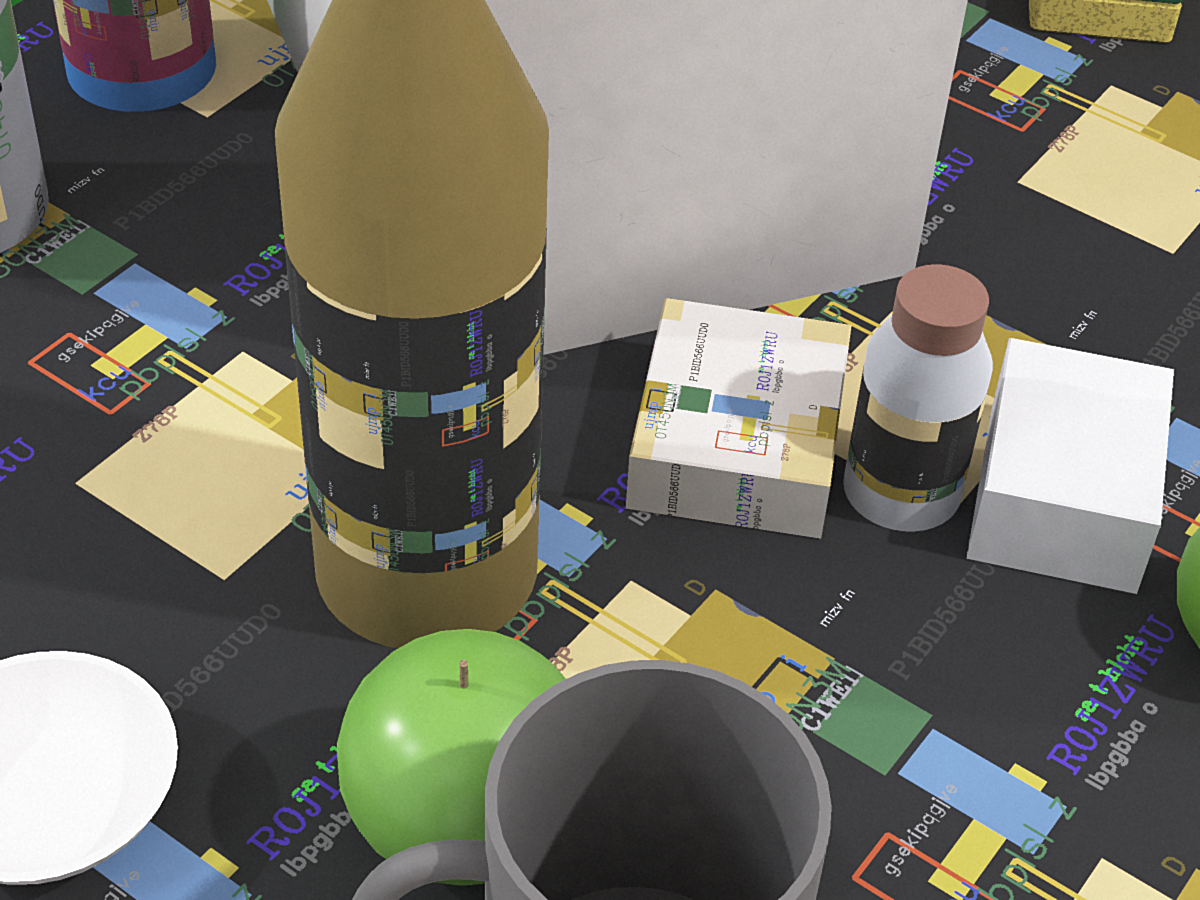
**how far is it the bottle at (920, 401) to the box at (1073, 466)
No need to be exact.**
About 6 cm.

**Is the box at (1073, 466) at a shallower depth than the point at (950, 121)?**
Yes.

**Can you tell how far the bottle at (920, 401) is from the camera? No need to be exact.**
About 69 cm.

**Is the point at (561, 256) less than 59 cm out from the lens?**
No.

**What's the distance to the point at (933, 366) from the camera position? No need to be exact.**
About 69 cm.

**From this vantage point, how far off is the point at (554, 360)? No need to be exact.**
About 79 cm.

